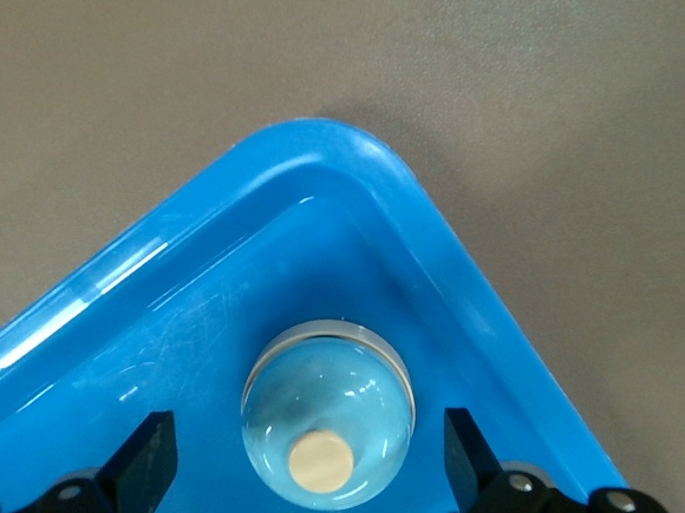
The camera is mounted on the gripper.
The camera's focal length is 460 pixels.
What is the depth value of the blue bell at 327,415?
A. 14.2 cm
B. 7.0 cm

A

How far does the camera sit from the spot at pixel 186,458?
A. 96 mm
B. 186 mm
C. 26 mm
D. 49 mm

B

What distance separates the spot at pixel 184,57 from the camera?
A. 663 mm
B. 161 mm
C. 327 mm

B

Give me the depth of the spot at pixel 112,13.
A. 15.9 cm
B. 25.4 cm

A

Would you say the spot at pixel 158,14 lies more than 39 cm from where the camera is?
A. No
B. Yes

A

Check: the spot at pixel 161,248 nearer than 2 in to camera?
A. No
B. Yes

A

